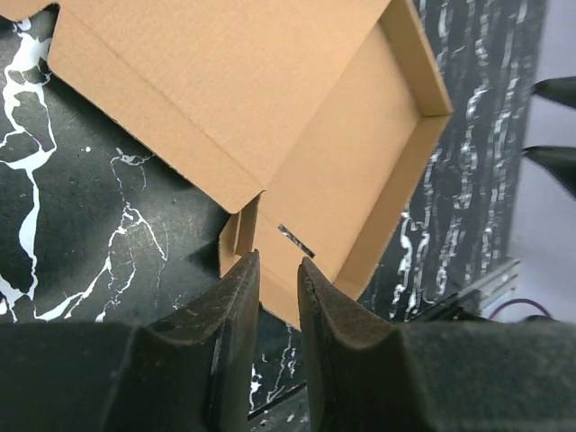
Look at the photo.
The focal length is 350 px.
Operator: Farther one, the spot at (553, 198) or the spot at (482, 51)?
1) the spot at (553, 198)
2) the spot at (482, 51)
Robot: 1) the spot at (553, 198)
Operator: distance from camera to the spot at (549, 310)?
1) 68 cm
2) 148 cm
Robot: 1) 68 cm
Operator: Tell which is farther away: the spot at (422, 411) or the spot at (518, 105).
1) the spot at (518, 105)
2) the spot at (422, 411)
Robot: 1) the spot at (518, 105)
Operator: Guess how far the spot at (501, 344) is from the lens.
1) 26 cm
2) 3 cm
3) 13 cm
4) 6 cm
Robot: 2) 3 cm
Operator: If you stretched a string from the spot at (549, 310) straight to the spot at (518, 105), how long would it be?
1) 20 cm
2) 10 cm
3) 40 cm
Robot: 3) 40 cm
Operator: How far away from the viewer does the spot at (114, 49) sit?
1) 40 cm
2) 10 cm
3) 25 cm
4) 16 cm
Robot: 4) 16 cm
